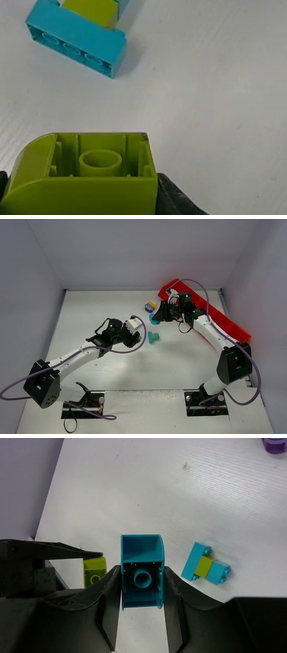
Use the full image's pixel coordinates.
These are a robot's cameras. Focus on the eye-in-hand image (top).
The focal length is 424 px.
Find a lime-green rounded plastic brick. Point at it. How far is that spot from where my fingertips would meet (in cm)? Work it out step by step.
Where the fingertips would meet: at (72, 183), depth ≈ 14.9 cm
Lime-green rounded plastic brick: at (76, 187), depth ≈ 11.5 cm
Ahead = object depth − fingertip depth = 11.5 − 14.9 = -3.4 cm
Right of the fingertips ≈ 0.2 cm
Down from the fingertips ≈ -0.3 cm
Straight-line distance = √(ahead² + right² + down²) = √((-3.4)² + 0.2² + (-0.3)²) = 3.4 cm
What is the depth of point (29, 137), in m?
0.284
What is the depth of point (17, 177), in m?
0.122
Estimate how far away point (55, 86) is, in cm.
29.0
